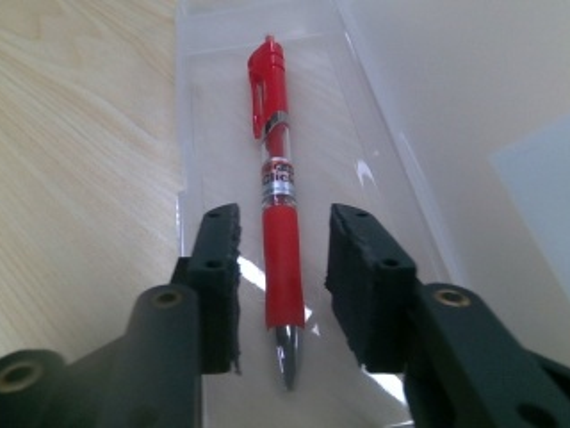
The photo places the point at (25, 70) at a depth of nineteen centimetres.
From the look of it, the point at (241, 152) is fifteen centimetres from the camera.
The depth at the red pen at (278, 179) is thirteen centimetres.
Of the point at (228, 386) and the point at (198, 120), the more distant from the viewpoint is the point at (198, 120).
